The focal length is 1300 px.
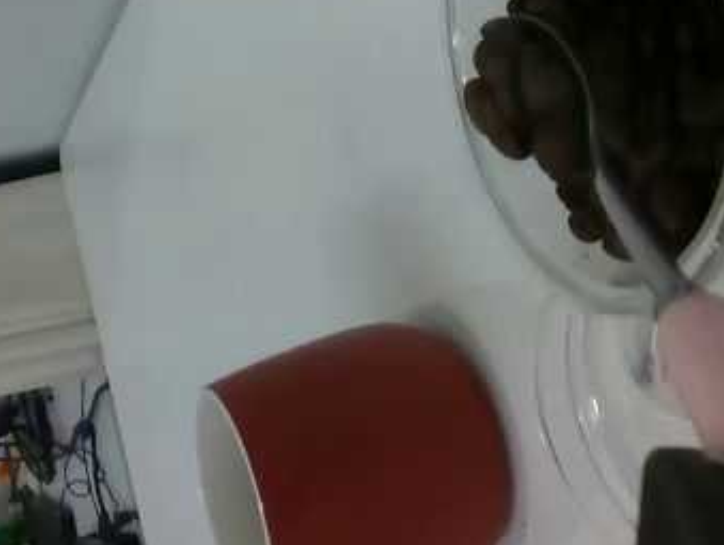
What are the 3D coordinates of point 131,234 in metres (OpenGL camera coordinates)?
(-0.158, 0.026, -0.880)

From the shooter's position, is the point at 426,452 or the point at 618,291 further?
the point at 426,452

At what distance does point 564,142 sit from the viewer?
20.9cm

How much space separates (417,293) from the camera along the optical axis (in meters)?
0.483

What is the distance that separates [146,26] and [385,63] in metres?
0.315

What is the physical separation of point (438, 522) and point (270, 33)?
24.0 centimetres

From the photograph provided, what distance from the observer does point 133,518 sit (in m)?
1.476

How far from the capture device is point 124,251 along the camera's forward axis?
91.1cm

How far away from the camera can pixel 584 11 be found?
21.5 cm

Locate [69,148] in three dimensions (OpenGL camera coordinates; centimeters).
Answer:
(-23.4, 9.9, -102.3)

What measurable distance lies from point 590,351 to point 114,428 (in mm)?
1162

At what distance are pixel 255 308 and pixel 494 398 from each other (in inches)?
9.55

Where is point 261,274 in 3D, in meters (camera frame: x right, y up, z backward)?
(-0.050, -0.001, -0.642)

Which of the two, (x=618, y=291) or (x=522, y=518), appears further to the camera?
(x=522, y=518)

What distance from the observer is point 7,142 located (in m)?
1.011

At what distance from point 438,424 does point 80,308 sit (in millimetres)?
685

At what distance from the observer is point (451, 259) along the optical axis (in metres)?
0.452

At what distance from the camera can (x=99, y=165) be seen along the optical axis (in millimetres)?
928

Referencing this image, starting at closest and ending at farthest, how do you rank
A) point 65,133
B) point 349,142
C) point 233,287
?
point 349,142, point 233,287, point 65,133

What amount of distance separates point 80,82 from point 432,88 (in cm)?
54.0

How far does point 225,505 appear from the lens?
47.1 cm

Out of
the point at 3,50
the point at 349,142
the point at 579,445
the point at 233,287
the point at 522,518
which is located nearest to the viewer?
the point at 579,445

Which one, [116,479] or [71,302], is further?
[116,479]
